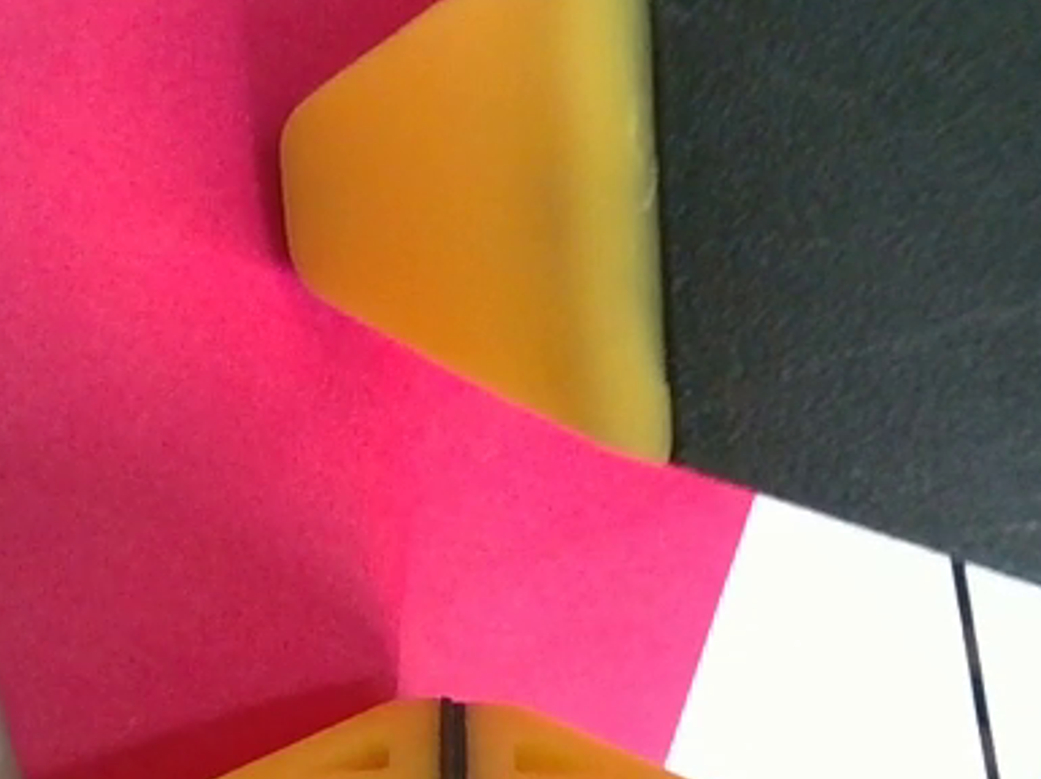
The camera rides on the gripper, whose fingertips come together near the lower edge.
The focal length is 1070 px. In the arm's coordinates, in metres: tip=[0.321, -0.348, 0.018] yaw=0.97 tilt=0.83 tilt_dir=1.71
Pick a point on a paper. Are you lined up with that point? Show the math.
Paper: at (236, 523)
Where the gripper would land, going straight down: (404, 736)
Offset right in the image ≈ -0.018 m
Offset up in the image ≈ 0.021 m
Image right, in the arm's axes = (cos(yaw), sin(yaw)) = (cos(0.97), sin(0.97)) = (0.565, 0.825)
Image up, in the arm's axes = (-sin(yaw), cos(yaw)) = (-0.825, 0.565)
Move = offset right · image right + offset up · image up = -0.018 · (0.565, 0.825) + 0.021 · (-0.825, 0.565) = (-0.027, -0.003) m
Target = tip + move = (0.321, -0.348) + (-0.027, -0.003) = (0.294, -0.351) m
Length of the move = √((-0.027)² + (-0.003)²) = 0.027 m
Lined up (within 0.02 m)? 0.027 ≥ 0.02, so no
